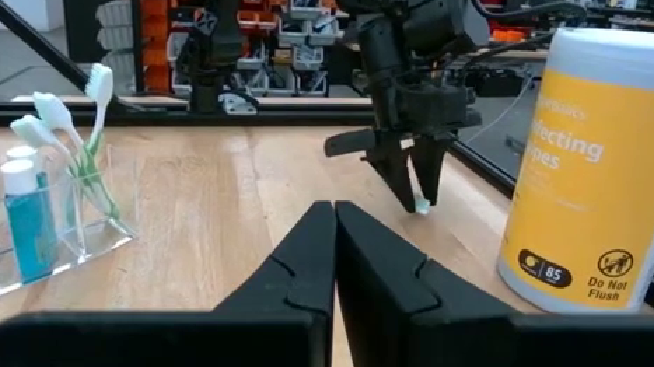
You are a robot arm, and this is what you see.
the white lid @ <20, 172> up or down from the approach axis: down
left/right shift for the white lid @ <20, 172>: 20.6 centimetres to the left
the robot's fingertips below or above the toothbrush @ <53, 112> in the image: below
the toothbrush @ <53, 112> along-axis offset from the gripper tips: 18.8 centimetres
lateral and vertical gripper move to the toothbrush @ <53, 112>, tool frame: 16.5 centimetres to the left; 3.1 centimetres down
